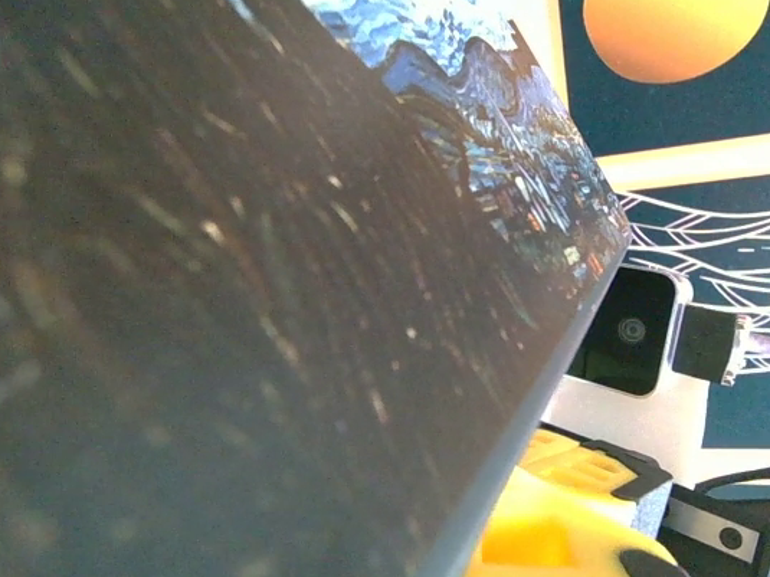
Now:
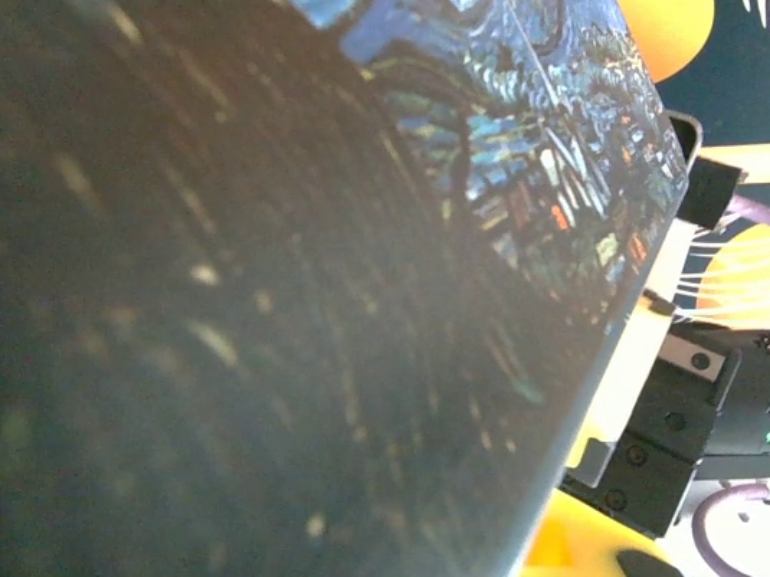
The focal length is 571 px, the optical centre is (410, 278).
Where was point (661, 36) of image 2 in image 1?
[712, 21]
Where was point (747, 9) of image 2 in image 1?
out of view
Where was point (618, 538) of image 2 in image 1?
on the gripper
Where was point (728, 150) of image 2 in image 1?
out of view
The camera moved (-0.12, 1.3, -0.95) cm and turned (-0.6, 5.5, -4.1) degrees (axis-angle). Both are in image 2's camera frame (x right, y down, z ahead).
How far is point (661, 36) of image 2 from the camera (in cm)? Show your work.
Same point in image 1: (712, 21)
Lens distortion: small
Corrected for the turn = (712, 21) rotated by (0.6, -5.5, 4.1) degrees = (663, 45)
Parallax in y = 45 − 36 = 9 px, too small to triangulate
Depth by eye ≈ 62.4 cm
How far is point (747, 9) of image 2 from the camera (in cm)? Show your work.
Same point in image 1: out of view, so can't triangulate
Depth by eye ≈ 60.1 cm
